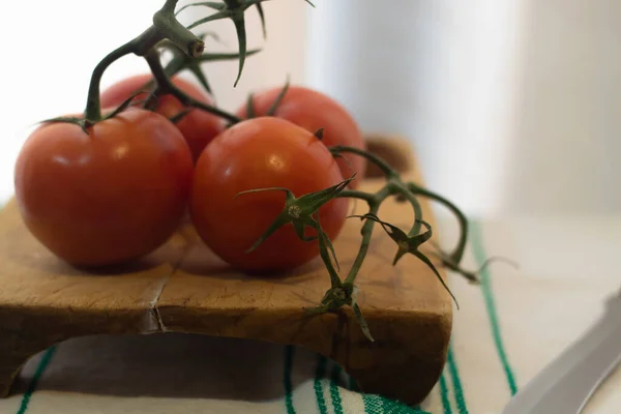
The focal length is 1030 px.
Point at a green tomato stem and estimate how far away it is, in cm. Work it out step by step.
Location: (366, 234)
Edge pixels: (350, 284), (386, 185)
Apparent size = sqrt((386 - 350)**2 + (284 - 185)**2) = 105 px
Actual size ~ 4.3 cm
Depth = focal length * actual size / apparent size = 1030 * 4.3 / 105 = 42.2 cm
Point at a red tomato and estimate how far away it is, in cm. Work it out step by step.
Location: (104, 187)
Edge pixels: (19, 206), (193, 167)
Apparent size = sqrt((193 - 19)**2 + (206 - 167)**2) = 178 px
Actual size ~ 7.4 cm
Depth = focal length * actual size / apparent size = 1030 * 7.4 / 178 = 42.8 cm
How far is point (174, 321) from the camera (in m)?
0.413
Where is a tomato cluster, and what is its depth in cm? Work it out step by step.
Location: (182, 177)
Edge pixels: (18, 193), (362, 161)
Apparent size = sqrt((362 - 18)**2 + (193 - 161)**2) = 345 px
Actual size ~ 14.4 cm
Depth = focal length * actual size / apparent size = 1030 * 14.4 / 345 = 43.0 cm
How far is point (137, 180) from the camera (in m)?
0.423
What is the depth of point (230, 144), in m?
0.429
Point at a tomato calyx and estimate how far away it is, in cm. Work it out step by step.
Location: (300, 212)
Edge pixels: (246, 250), (354, 176)
Apparent size = sqrt((354 - 246)**2 + (250 - 176)**2) = 131 px
Actual size ~ 5.0 cm
Depth = focal length * actual size / apparent size = 1030 * 5.0 / 131 = 39.3 cm
